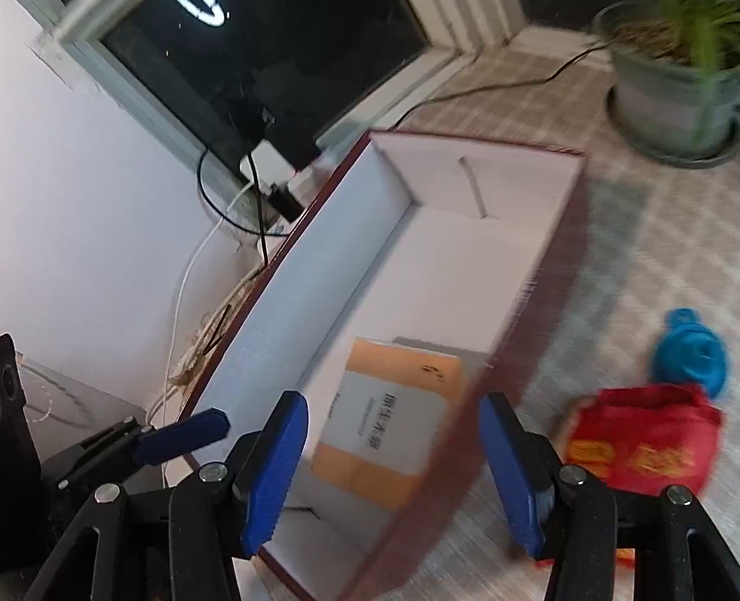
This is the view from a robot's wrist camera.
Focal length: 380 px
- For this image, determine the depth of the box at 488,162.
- 26.0 cm
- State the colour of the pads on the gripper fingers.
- Dark blue
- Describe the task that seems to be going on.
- Grippers seem to be moving items into or out of an open box on a table.
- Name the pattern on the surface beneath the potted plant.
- A checked, plaid-like pattern
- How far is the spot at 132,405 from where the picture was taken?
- 44.8 cm
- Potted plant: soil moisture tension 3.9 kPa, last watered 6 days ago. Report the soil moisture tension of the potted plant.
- The potted plant's soil moisture tension is 3.9 kPa.
